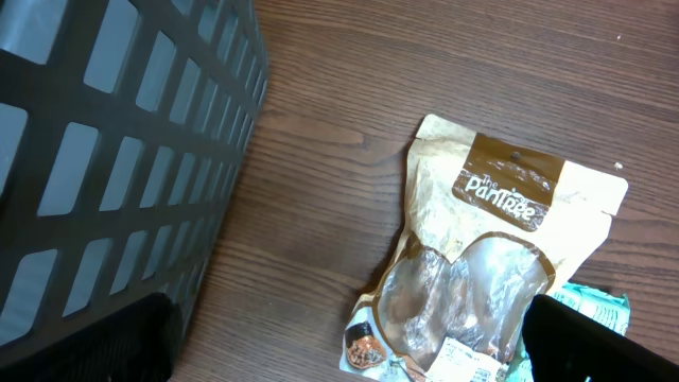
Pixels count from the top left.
Relative to the snack pouch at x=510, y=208, is steering to the left a move away from or toward it? away from
Imagine arms parked at each side of the frame. Which arm, right or left, would need to stretch less to reach the snack pouch? right
